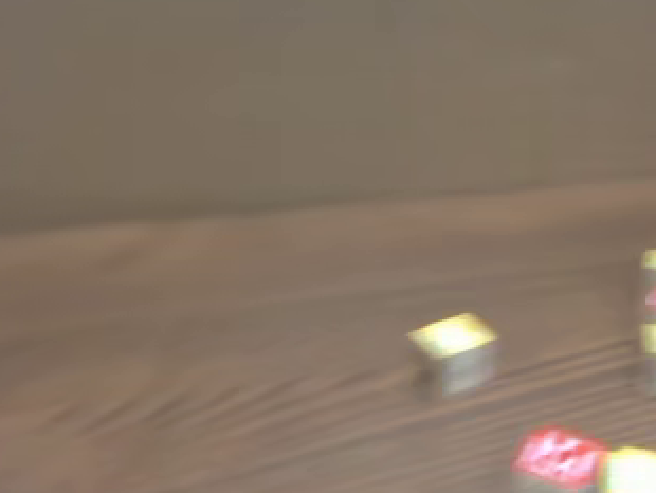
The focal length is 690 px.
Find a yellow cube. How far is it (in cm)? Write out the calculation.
Location: (456, 343)
Edge pixels: (443, 319), (479, 384)
Span in the image = sqrt((479 - 443)^2 + (384 - 319)^2) = 74 px
Real span: about 4.3 cm
Depth = focal length * real span / span in the image = 690 * 4.3 / 74 = 40.1 cm
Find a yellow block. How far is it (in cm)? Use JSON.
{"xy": [644, 477], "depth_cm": 29.6}
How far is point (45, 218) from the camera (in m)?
0.598
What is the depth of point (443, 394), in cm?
39.4
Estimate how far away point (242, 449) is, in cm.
35.8
